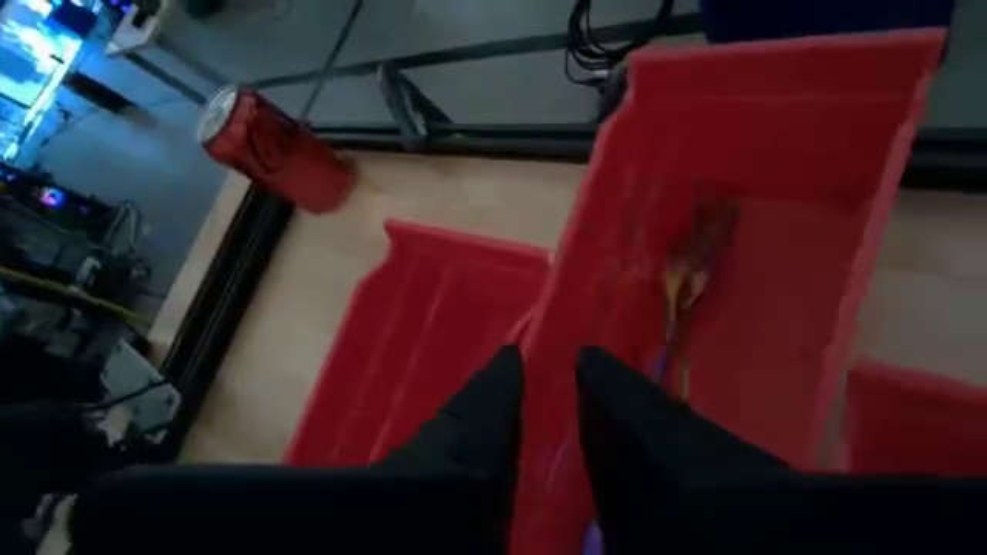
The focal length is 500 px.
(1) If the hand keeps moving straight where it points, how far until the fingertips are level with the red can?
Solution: 32.2 centimetres
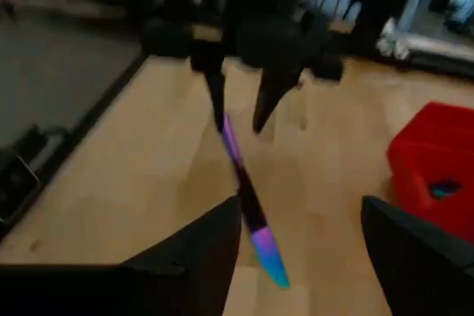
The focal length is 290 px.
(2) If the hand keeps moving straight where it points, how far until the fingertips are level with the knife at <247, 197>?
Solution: 15.9 centimetres
